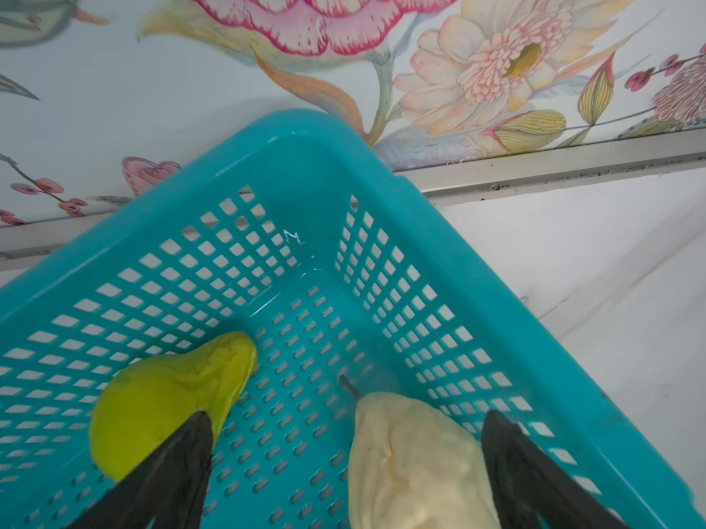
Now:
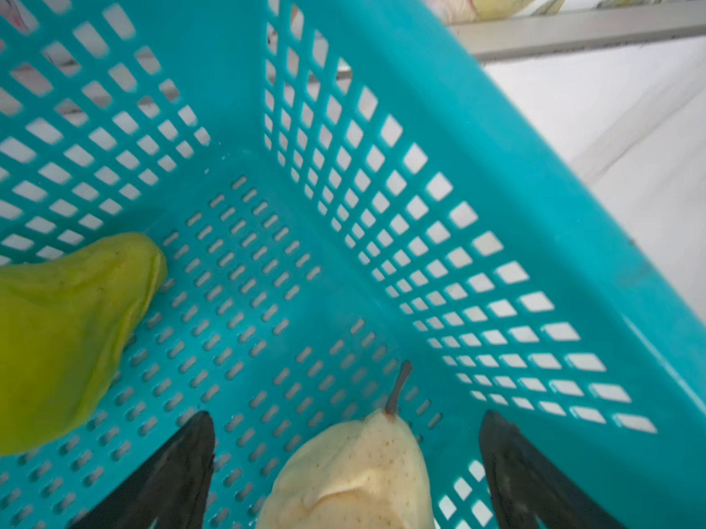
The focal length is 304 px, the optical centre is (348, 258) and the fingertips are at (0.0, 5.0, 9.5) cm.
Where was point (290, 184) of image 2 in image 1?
[352, 296]
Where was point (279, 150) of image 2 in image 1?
[346, 274]
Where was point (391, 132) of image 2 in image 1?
[429, 293]
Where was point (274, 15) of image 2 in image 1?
[353, 210]
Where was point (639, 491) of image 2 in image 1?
out of view
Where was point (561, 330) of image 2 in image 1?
[564, 453]
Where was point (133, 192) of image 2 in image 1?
[242, 301]
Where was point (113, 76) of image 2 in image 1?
[236, 223]
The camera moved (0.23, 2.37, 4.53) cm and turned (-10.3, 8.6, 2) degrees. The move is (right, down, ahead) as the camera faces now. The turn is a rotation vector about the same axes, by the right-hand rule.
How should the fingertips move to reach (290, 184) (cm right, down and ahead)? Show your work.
Match in image 1: (352, 296)
Lens distortion: small, but non-square pixels can throw off triangulation
Estimated depth: about 16.0 cm
Right of the camera: about -3.1 cm
Down from the camera: about -3.6 cm
Offset = (right, down, depth) - fingertips = (-3.1, -3.6, 16.0) - (0.0, 5.0, 9.5) = (-3.1, -8.6, 6.5) cm
Would closing now pinch that exact spot? no
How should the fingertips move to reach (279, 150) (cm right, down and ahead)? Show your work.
Match in image 1: (346, 274)
Lens distortion: small, but non-square pixels can throw off triangulation
Estimated depth: about 14.7 cm
Right of the camera: about -3.4 cm
Down from the camera: about -4.9 cm
Offset = (right, down, depth) - fingertips = (-3.4, -4.9, 14.7) - (0.0, 5.0, 9.5) = (-3.4, -9.9, 5.2) cm
Would closing now pinch that exact spot? no
